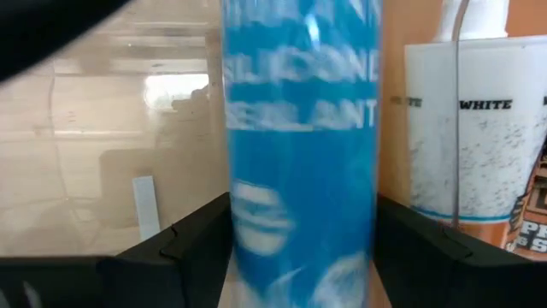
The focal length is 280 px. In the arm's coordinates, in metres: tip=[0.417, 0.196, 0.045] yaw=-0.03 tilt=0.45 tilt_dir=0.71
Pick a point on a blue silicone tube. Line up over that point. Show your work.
Blue silicone tube: at (298, 154)
Going straight down, the gripper lands at: (301, 204)
Gap right in the image ≈ -0.017 m
Gap up in the image ≈ 0.022 m
Image right, in the arm's axes = (cos(yaw), sin(yaw)) = (cos(-0.03), sin(-0.03)) = (1.000, -0.030)
Image up, in the arm's axes = (-sin(yaw), cos(yaw)) = (0.030, 1.000)
Move = gap right × image right + gap up × image up = -0.017 × (1.000, -0.030) + 0.022 × (0.030, 1.000) = (-0.016, 0.023) m
Target = tip + move = (0.417, 0.196) + (-0.016, 0.023) = (0.401, 0.219) m
Length of the move = √((-0.016)² + 0.023²) = 0.028 m
Lined up already (within 0.02 m)? 0.028 ≥ 0.02, so no
